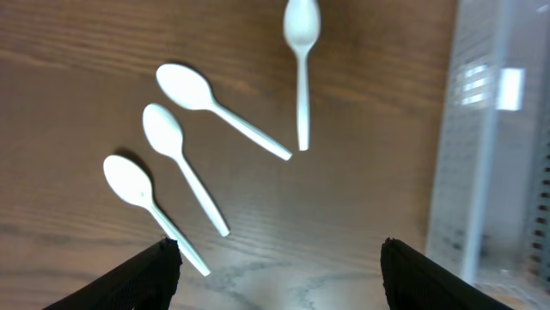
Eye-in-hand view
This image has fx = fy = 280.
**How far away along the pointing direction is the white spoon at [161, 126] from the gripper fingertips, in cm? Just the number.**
22.0

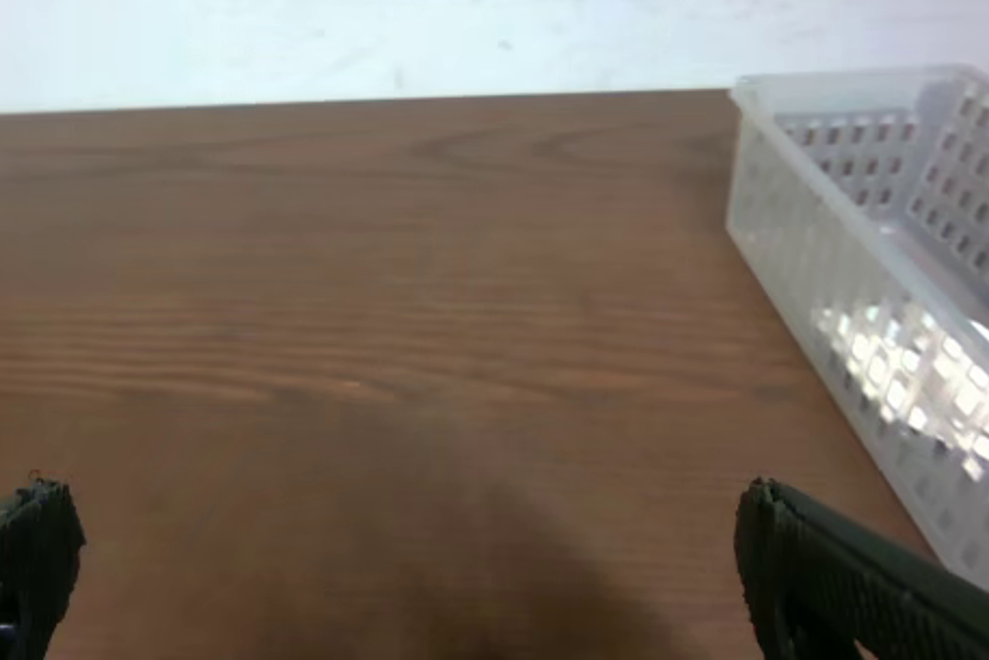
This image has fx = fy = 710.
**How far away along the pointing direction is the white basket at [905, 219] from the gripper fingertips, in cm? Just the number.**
30.9

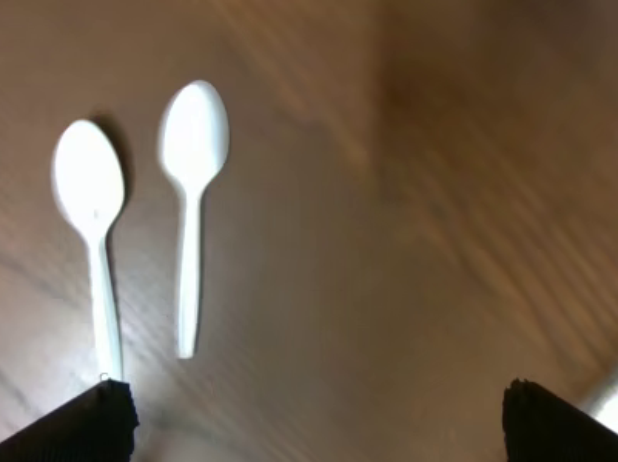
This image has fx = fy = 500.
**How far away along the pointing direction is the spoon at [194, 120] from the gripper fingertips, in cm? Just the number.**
22.4

